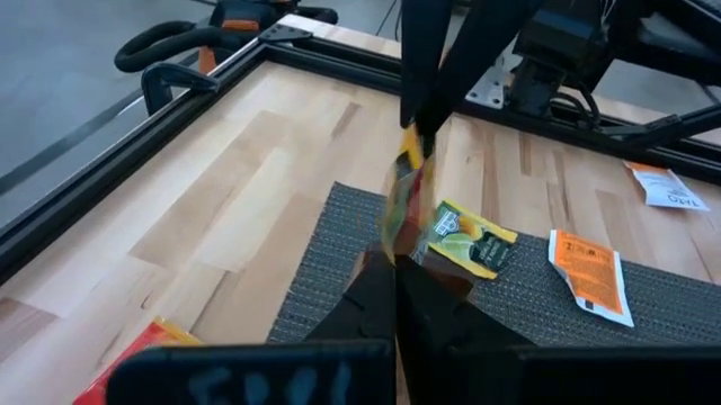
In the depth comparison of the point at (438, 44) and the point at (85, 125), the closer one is the point at (438, 44).
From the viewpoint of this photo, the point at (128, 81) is 1.90 m away.
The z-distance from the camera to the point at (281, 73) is 0.49 m.
